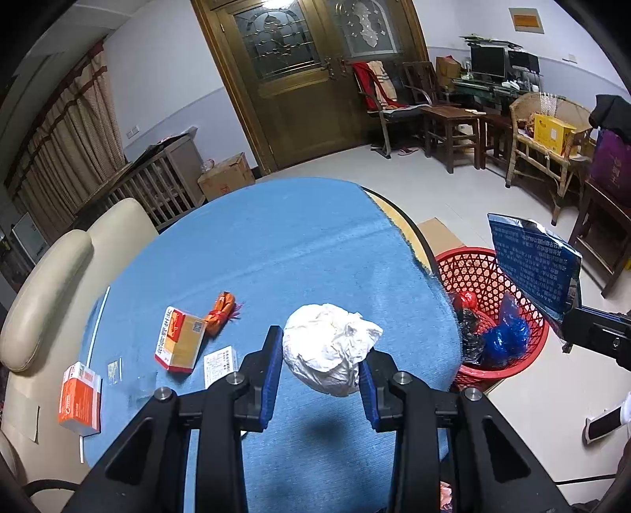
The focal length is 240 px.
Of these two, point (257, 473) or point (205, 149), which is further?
point (205, 149)

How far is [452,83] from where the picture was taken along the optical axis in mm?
1678

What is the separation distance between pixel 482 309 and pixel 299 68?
2.633 m

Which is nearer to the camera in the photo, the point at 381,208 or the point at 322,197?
the point at 381,208

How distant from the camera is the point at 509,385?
0.321 m

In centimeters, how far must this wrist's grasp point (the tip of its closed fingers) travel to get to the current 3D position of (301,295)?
21.8

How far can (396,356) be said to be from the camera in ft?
0.800

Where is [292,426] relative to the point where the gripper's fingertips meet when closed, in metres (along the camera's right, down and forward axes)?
(-0.023, 0.131, 0.089)

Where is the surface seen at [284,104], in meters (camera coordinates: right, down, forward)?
(-0.326, -1.757, 2.104)

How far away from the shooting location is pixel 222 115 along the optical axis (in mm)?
2018

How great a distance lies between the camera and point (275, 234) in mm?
479

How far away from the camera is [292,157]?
8.348 feet

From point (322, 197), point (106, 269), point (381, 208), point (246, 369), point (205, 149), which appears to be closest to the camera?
point (246, 369)

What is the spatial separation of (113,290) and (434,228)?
0.992m

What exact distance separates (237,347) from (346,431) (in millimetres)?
187

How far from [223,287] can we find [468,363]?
1.401 feet

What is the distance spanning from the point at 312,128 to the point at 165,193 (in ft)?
5.512

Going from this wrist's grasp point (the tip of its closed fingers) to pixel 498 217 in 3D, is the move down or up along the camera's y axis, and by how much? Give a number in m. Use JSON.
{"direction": "up", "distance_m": 0.066}

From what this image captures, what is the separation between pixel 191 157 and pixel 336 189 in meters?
2.179

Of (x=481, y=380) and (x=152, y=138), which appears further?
(x=152, y=138)

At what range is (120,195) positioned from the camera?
1.687 m

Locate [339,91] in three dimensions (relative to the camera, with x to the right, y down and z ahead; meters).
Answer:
(0.259, -1.911, 2.060)

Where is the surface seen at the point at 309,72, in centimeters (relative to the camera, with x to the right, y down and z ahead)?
(-5.9, -205.4, 187.8)

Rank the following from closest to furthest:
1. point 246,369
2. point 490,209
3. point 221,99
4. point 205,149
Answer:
point 246,369
point 490,209
point 221,99
point 205,149

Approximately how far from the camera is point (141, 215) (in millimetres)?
852

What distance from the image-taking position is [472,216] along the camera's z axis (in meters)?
1.247

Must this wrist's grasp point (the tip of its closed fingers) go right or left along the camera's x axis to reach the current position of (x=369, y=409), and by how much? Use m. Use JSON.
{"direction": "right", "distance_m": 0.019}
